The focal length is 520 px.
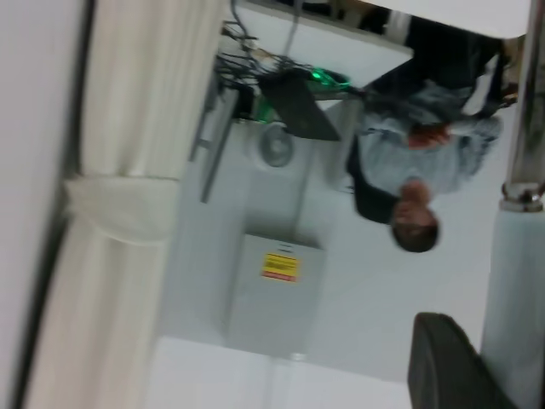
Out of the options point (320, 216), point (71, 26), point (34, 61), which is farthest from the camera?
point (320, 216)

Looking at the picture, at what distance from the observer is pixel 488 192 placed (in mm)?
3802

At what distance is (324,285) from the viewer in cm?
384.3

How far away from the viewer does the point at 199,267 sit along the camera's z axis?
3761 mm

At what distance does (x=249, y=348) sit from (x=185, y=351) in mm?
475

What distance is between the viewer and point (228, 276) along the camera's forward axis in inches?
148.98

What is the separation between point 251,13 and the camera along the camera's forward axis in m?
1.331

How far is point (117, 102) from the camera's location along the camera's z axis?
2.344 feet

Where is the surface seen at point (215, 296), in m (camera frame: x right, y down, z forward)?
(-0.383, 0.647, 3.802)

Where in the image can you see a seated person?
[426, 153]

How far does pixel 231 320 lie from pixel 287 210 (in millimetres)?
919

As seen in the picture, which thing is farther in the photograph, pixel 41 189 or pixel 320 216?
pixel 320 216

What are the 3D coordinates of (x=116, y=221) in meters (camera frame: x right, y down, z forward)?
(-0.226, 0.018, 0.773)

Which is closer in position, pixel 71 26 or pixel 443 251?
pixel 71 26

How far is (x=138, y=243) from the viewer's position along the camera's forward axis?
2.629 feet

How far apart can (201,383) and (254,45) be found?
2.951 m

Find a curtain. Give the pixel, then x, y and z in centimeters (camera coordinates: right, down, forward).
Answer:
(136, 204), at (-19.8, -0.6, 78.1)

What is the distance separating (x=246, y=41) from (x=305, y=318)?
103.68 inches

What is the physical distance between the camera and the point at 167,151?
2.581 feet
